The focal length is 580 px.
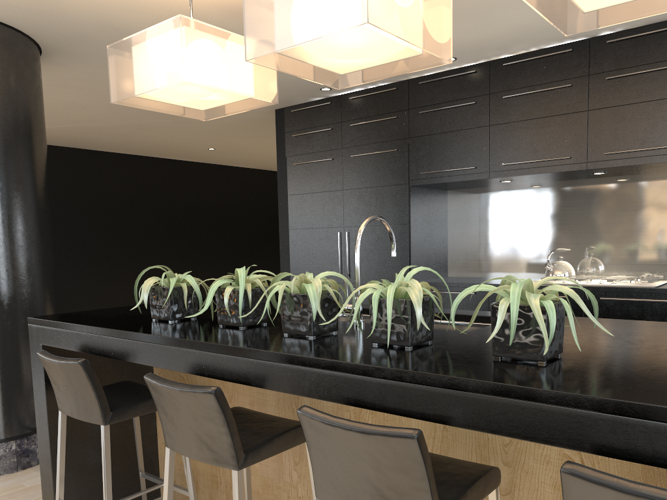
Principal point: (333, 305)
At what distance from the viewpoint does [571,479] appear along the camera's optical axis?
3.53 feet

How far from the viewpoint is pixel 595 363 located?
56.6 inches

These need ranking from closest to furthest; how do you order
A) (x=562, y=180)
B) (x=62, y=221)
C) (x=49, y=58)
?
(x=49, y=58)
(x=562, y=180)
(x=62, y=221)

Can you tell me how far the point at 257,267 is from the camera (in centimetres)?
1045

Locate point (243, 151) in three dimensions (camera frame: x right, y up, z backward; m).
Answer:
(-1.31, 2.24, -8.37)

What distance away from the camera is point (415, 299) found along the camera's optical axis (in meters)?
1.59

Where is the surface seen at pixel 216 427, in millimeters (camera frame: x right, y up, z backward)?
(-363, -380, -1786)

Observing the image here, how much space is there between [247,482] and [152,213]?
710 cm

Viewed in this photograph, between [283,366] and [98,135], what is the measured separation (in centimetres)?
628

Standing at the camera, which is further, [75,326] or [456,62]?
[456,62]

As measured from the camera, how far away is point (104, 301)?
8158 millimetres

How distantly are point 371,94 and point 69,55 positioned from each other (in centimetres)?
240

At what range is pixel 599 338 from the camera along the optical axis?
178 centimetres

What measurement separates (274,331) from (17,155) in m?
2.48

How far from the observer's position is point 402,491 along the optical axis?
1.37m

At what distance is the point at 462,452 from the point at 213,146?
22.5 ft

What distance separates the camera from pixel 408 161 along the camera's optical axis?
193 inches

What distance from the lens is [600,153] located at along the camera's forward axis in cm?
394

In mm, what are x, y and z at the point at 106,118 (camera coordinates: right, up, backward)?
(-2375, 1957, -6017)

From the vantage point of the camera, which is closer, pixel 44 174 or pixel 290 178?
pixel 44 174

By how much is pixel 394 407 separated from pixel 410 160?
12.3ft

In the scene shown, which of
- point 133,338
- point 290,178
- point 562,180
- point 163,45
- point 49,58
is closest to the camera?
point 133,338

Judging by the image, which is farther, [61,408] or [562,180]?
[562,180]
